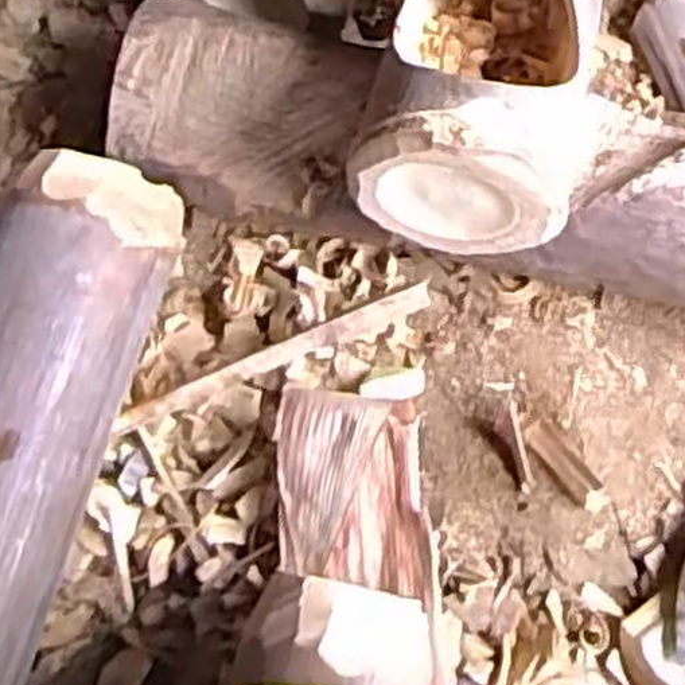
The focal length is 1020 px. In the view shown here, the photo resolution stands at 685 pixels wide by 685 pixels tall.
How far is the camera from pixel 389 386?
1.292 ft

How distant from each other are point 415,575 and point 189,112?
0.589 ft

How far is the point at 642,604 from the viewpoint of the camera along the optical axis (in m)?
0.355

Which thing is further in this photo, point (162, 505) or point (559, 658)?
point (162, 505)

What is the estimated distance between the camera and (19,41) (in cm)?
44.5

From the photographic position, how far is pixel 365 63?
36.7 cm

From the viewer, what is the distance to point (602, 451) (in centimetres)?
37.3

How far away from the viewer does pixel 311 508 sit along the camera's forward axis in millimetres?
365

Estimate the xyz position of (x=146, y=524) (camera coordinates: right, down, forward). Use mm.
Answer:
(-67, 62, 394)

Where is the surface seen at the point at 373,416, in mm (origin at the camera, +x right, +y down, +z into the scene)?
(12, 24, 360)

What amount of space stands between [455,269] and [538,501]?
0.090 m

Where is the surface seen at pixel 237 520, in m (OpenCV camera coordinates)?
(-0.035, 0.061, 0.386)

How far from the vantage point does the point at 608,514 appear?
0.368 metres

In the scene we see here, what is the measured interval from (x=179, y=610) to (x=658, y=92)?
0.877 ft

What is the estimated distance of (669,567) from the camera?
35.7 cm

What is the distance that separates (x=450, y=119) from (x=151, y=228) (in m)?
0.128

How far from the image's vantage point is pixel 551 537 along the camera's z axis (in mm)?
369

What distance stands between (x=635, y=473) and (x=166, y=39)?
23.1cm

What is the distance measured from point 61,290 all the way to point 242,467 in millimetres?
93
